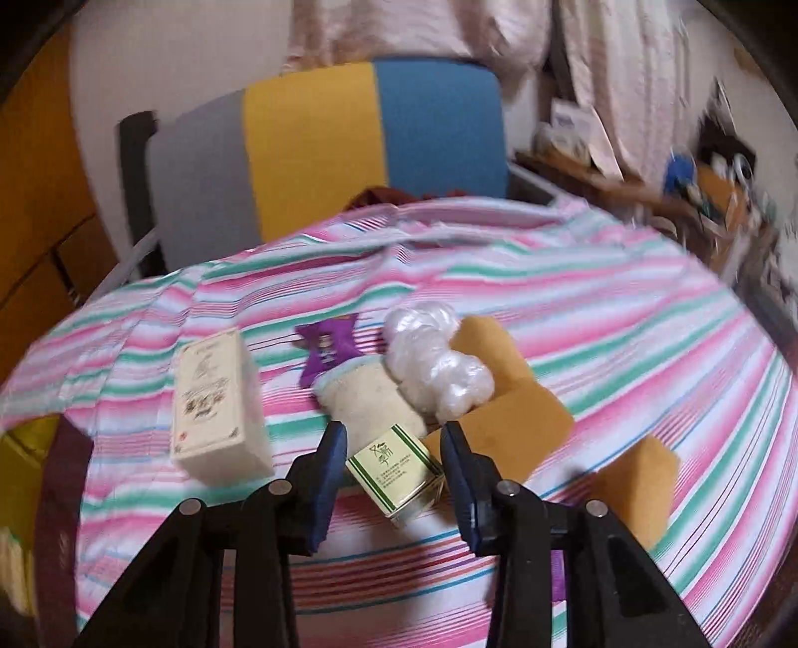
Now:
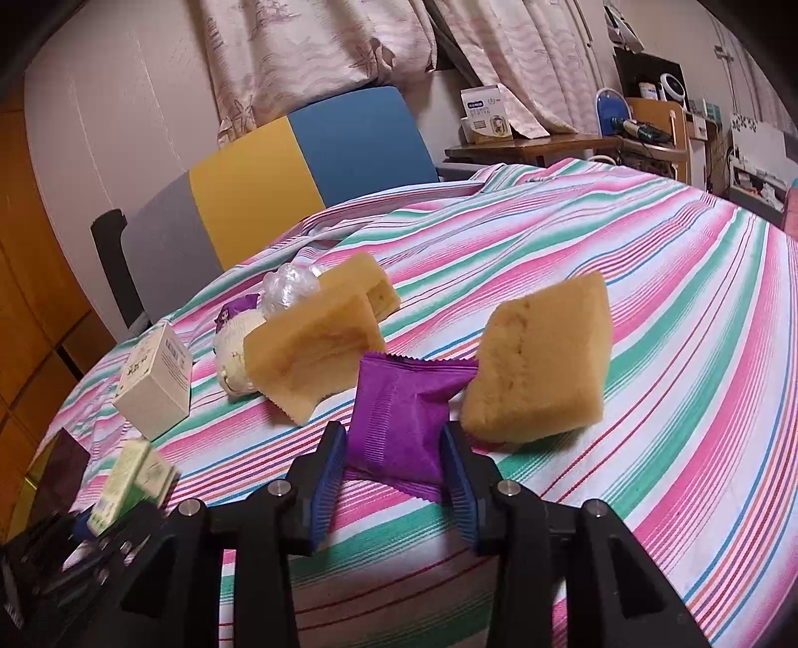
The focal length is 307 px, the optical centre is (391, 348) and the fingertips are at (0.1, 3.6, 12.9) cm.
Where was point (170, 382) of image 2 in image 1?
[256, 436]
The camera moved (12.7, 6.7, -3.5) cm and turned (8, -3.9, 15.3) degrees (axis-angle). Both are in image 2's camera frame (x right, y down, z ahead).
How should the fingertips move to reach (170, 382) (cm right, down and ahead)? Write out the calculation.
Same point in image 1: (256, 436)
Lens distortion: too large to triangulate
Depth ≈ 19.9 cm
Right of the camera ≈ -17.8 cm
Down from the camera ≈ 2.7 cm
Offset = (right, down, depth) − fingertips = (-17.8, 2.7, 19.9) − (0.1, 3.6, 12.9) = (-17.9, -0.9, 7.0) cm
Between the fingers? no
